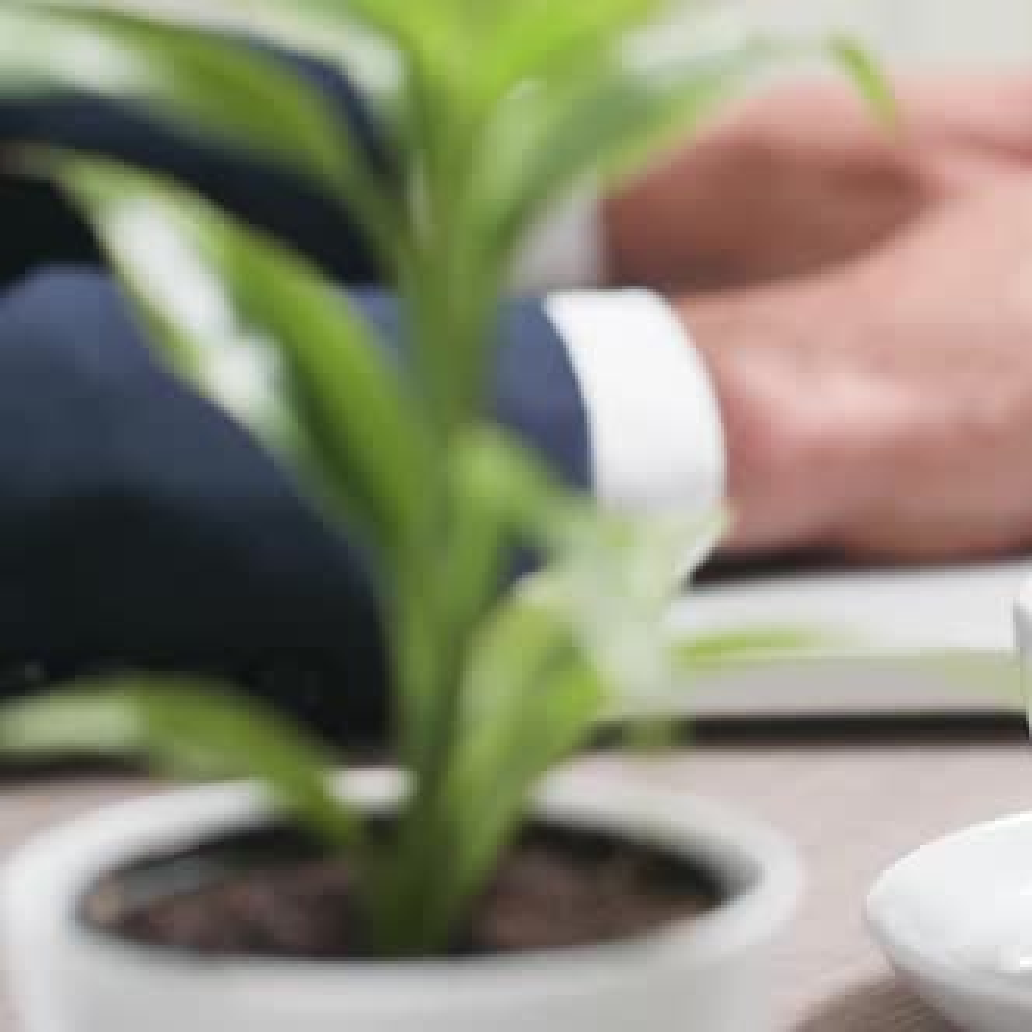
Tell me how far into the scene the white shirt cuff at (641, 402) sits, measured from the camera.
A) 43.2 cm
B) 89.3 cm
B
